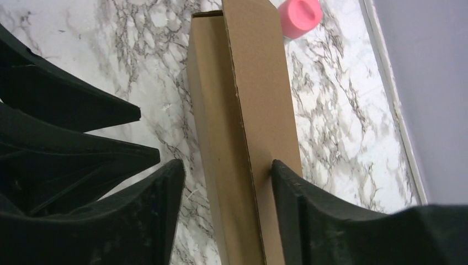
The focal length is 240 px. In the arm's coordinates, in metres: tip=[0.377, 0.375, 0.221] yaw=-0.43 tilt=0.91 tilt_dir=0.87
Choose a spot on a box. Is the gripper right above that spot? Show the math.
Box: pixel (236, 58)
Spot straight below the gripper: (226, 164)
Error right in the picture ≈ 0.006 m
Error up in the picture ≈ 0.066 m
Picture right, in the arm's axes = (cos(yaw), sin(yaw)) = (cos(-0.43), sin(-0.43)) = (0.909, -0.417)
Picture up, in the arm's axes = (-sin(yaw), cos(yaw)) = (0.417, 0.909)
Move = error right * picture right + error up * picture up = 0.006 * (0.909, -0.417) + 0.066 * (0.417, 0.909) = (0.033, 0.057) m
Goal = tip + move = (0.377, 0.375) + (0.033, 0.057) = (0.410, 0.432) m
Distance to move = sqrt(0.033^2 + 0.057^2) = 0.066 m
Lined up (within 0.02 m)? 0.066 >= 0.02, so no
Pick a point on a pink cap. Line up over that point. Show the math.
Pink cap: pixel (301, 14)
Spot straight below the gripper: (226, 164)
Error right in the picture ≈ 0.102 m
Error up in the picture ≈ 0.142 m
Picture right, in the arm's axes = (cos(yaw), sin(yaw)) = (cos(-0.43), sin(-0.43)) = (0.909, -0.417)
Picture up, in the arm's axes = (-sin(yaw), cos(yaw)) = (0.417, 0.909)
Move = error right * picture right + error up * picture up = 0.102 * (0.909, -0.417) + 0.142 * (0.417, 0.909) = (0.152, 0.087) m
Goal = tip + move = (0.377, 0.375) + (0.152, 0.087) = (0.529, 0.462) m
Distance to move = sqrt(0.152^2 + 0.087^2) = 0.175 m
Lined up before the move (within 0.02 m)? 0.175 >= 0.02, so no
